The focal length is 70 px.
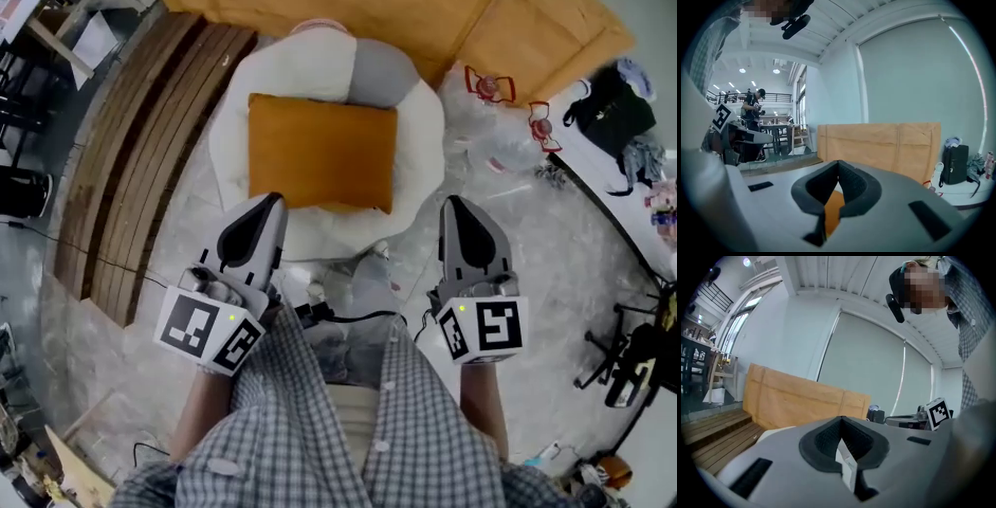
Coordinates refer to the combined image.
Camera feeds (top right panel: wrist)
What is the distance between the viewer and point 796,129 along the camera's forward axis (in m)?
2.608

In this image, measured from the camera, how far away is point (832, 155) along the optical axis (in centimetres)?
135.2

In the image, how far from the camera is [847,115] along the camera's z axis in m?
1.128

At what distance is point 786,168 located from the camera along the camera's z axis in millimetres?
1128

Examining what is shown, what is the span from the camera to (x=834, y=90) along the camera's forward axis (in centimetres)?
135.1

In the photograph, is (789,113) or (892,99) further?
(789,113)

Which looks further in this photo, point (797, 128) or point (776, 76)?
point (776, 76)

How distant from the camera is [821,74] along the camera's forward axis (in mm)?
1722

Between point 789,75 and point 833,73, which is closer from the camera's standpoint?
point 833,73

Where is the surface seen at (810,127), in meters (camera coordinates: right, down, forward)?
(-0.901, 0.111, 2.366)

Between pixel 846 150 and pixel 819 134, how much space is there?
84.7cm

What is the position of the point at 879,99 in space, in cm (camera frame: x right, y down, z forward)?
(56.0, -34.7, 89.8)

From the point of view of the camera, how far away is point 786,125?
5.748 feet

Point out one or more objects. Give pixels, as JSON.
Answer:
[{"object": "orange cushion", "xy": [833, 212]}]

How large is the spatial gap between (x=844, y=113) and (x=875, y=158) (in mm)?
772

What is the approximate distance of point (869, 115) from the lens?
102.5 cm

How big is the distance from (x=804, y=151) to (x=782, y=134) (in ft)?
2.755

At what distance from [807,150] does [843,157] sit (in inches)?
48.29
